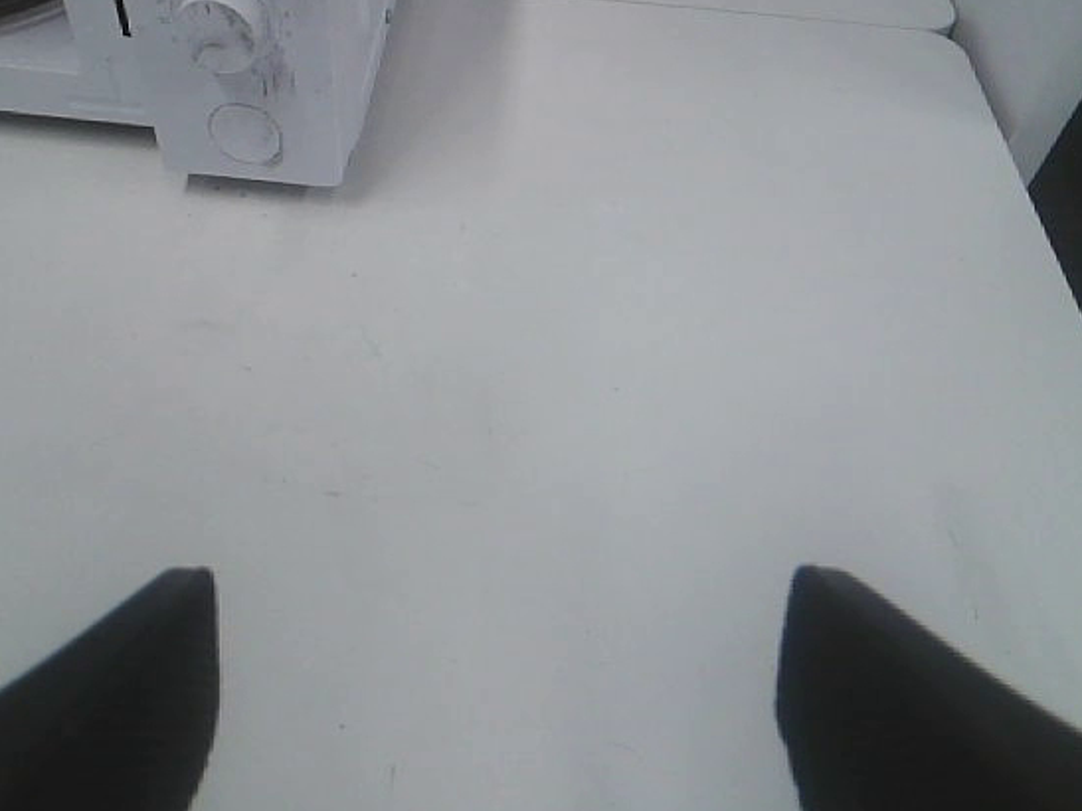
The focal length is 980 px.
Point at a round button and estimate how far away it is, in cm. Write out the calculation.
Pixel: (220, 18)
Endpoints: (177, 25), (266, 25)
Apparent size = 266 - 177 = 89 px
Physical size ≈ 3.7 cm
Depth = focal length · physical size / apparent size = 980 · 3.7 / 89 = 40.7 cm
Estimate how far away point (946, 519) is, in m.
0.431
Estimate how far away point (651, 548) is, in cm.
41.0
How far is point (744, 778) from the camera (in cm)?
35.4
